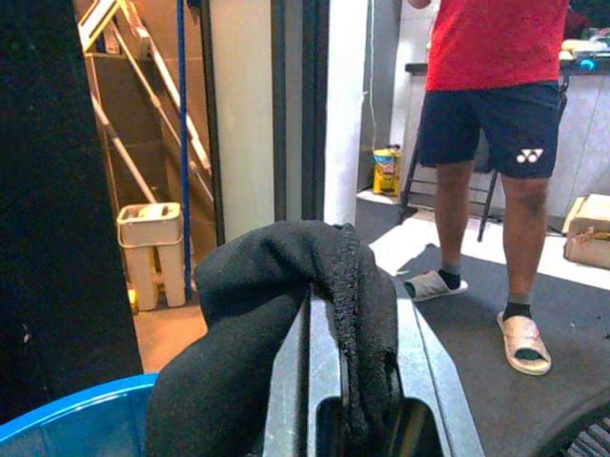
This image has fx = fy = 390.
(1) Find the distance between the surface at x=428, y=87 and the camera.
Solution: 43.5 inches from the camera.
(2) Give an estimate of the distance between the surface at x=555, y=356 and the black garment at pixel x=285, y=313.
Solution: That's roughly 46.0 inches.
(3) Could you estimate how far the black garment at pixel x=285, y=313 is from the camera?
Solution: It's 4.0 inches away.
